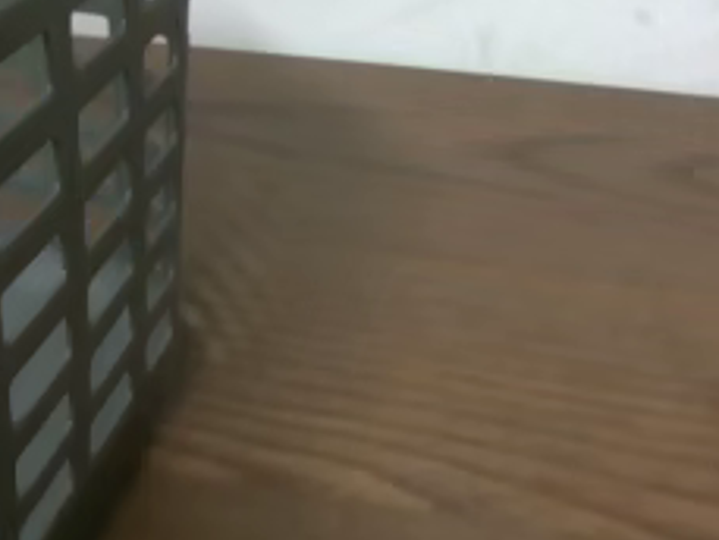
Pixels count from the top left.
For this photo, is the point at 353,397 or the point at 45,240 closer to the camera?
The point at 45,240.

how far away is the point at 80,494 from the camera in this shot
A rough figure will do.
Around 280 mm.

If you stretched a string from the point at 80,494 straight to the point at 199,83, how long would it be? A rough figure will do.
Around 356 mm.

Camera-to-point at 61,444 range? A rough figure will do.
Around 253 mm.

